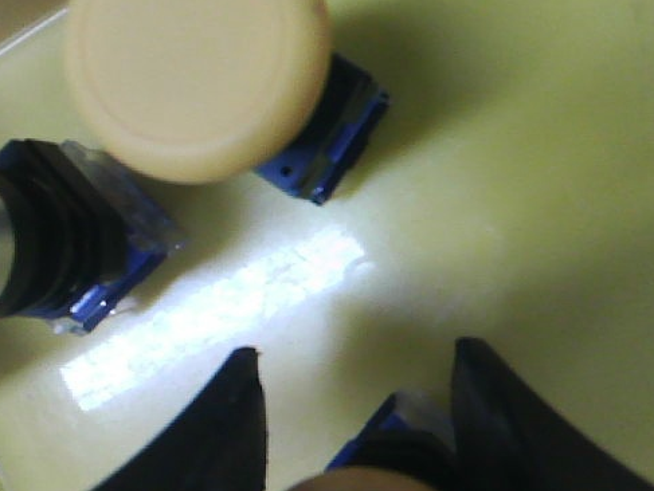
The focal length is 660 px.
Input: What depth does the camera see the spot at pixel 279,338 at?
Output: 169 millimeters
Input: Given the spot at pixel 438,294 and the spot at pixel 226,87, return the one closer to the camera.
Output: the spot at pixel 226,87
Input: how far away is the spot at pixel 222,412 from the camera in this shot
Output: 91 millimeters
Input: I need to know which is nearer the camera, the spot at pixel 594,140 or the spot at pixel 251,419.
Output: the spot at pixel 251,419
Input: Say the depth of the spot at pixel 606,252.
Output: 155 millimeters
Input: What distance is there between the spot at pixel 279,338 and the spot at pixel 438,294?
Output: 41 millimeters
